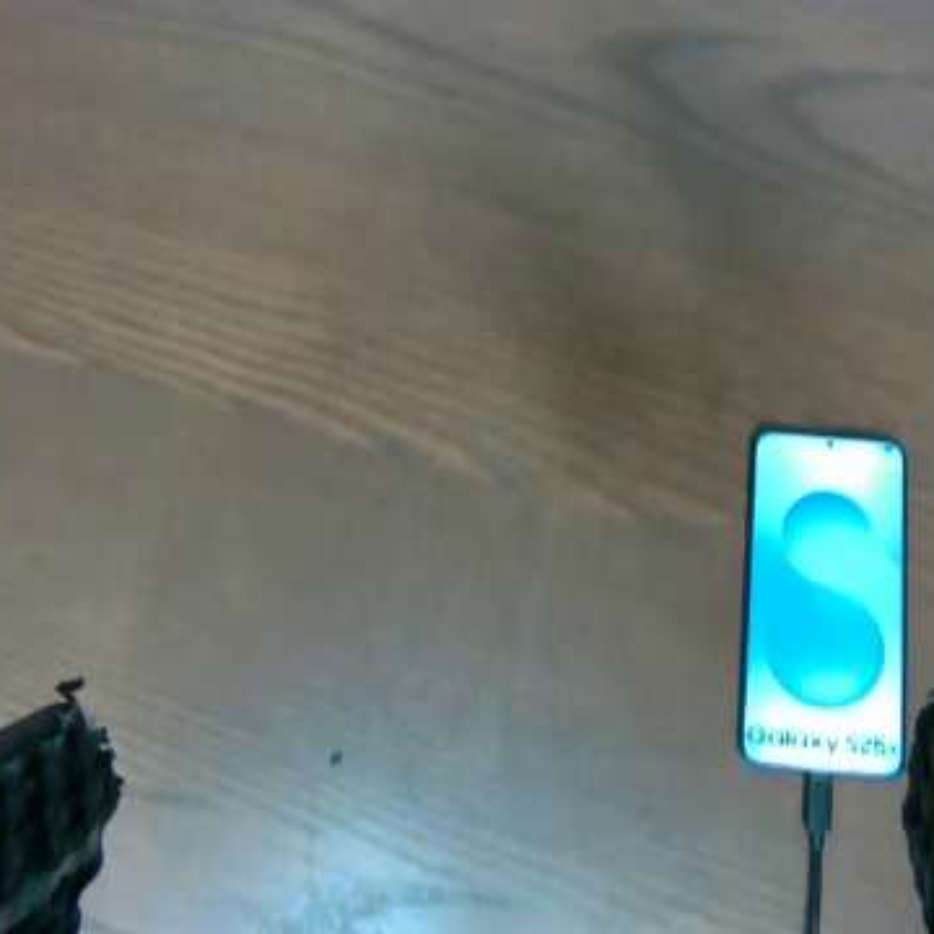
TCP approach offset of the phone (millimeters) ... 255
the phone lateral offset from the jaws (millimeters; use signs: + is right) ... +145
